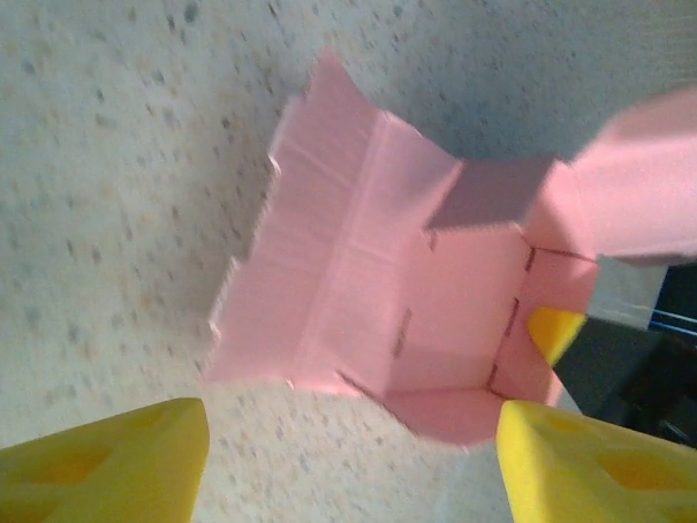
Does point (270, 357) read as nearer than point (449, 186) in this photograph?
Yes

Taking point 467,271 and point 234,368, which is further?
point 467,271

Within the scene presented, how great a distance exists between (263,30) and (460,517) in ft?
1.067

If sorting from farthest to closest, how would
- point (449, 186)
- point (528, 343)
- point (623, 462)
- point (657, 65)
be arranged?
point (657, 65)
point (528, 343)
point (449, 186)
point (623, 462)

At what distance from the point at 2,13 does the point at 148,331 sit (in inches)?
3.22

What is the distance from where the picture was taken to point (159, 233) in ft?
0.409

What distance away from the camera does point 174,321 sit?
5.26 inches

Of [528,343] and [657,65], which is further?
[657,65]

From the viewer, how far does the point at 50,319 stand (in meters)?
0.110

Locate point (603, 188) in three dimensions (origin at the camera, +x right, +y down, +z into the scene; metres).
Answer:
(0.102, -0.029, 0.178)

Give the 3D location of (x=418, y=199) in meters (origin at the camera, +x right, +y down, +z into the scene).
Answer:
(0.026, -0.023, 0.167)

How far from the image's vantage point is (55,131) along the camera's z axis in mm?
102

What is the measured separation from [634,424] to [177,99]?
0.832 ft

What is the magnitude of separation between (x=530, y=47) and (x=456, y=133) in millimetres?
81

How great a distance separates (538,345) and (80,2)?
0.268 m

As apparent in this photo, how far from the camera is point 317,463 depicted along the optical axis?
194 mm

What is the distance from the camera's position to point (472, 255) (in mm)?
229

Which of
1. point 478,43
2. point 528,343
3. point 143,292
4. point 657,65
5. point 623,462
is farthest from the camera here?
point 657,65

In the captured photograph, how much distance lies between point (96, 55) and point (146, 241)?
0.047 m

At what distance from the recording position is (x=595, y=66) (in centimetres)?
31.0

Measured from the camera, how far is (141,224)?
0.395 feet

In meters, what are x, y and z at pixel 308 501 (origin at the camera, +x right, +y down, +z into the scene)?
(-0.018, 0.104, 0.195)

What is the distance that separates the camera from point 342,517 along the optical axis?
0.706ft
